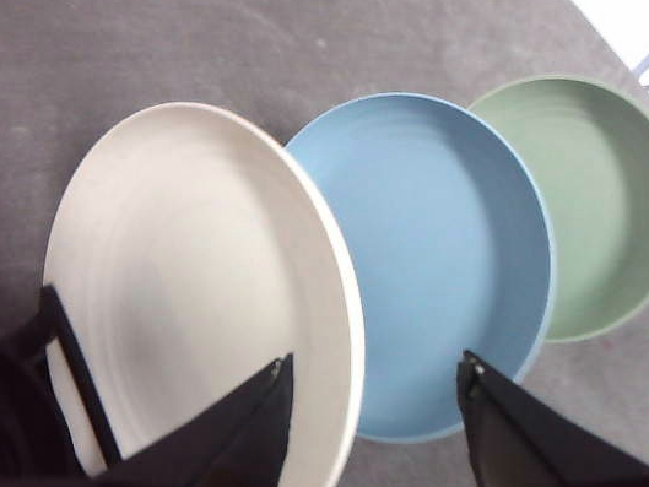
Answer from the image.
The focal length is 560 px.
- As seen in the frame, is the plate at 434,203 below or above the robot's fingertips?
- The plate at 434,203 appears above the robot's fingertips in the frame.
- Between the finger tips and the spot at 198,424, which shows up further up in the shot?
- The finger tips are further up in the shot.
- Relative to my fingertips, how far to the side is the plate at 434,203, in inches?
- Approximately 1.4 inches to the right.
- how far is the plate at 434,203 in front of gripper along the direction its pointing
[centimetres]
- I'd say 21.1 centimetres.
